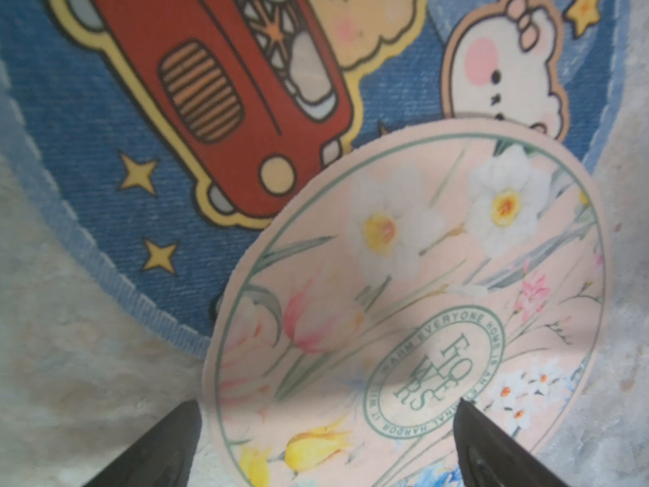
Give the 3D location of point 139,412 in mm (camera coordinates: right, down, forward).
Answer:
(-61, 52, 90)

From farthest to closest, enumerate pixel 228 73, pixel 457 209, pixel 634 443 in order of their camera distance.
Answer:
pixel 634 443, pixel 457 209, pixel 228 73

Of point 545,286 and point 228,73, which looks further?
point 545,286

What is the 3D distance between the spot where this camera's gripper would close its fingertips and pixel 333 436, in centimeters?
2.6

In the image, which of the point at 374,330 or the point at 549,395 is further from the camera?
the point at 549,395

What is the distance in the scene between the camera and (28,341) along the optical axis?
0.077 m

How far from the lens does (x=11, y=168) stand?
6.7 centimetres

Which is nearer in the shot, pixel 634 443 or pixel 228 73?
pixel 228 73

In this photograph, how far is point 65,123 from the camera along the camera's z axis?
0.066m

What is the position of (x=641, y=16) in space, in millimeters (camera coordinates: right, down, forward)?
(103, -69, 88)

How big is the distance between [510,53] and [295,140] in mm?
70

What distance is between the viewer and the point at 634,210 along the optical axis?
0.363 feet

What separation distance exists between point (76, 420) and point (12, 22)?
0.100 metres

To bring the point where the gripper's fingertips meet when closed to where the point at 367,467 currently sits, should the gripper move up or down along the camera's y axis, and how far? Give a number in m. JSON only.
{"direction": "down", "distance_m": 0.041}

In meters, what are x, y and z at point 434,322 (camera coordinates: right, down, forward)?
(0.043, 0.029, 0.105)

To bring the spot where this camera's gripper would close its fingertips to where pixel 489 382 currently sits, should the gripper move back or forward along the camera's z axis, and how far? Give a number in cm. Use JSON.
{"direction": "forward", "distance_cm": 2.6}

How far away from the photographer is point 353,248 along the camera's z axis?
0.089m

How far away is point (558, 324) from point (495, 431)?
7.7 cm

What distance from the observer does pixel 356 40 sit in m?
0.073

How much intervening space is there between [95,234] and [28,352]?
39 mm

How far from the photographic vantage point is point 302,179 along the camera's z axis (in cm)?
8.0

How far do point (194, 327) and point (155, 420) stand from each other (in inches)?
1.41

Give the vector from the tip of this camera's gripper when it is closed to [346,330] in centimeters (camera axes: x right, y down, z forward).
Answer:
(0.5, -2.3, 0.3)

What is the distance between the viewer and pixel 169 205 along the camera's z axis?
7.5 centimetres

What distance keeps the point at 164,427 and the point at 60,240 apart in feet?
0.180

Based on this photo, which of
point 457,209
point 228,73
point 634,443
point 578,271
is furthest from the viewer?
point 634,443

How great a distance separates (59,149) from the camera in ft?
0.221
